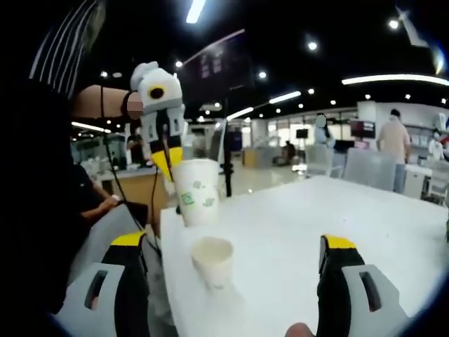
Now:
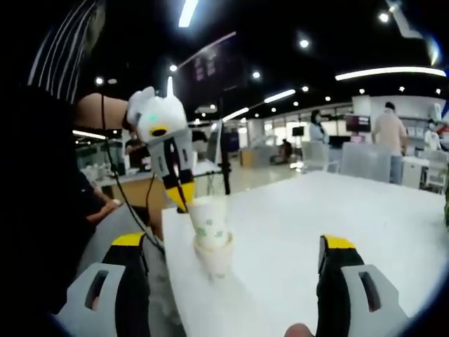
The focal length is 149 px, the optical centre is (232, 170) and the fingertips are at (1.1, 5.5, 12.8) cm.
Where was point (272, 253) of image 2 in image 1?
[272, 261]
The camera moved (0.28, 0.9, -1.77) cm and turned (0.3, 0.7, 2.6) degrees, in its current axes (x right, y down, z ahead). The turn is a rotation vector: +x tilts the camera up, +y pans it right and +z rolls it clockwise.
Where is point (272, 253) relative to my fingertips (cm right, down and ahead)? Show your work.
Same point in image 1: (272, 261)
Lens distortion: too large to triangulate
Estimated depth ≈ 32.1 cm
Right of the camera ≈ 10.1 cm
Down from the camera ≈ 20.7 cm
Offset = (right, down, depth) - fingertips = (10.1, 20.7, 32.1) - (1.1, 5.5, 12.8) = (9.0, 15.2, 19.3) cm
Between the fingers? no
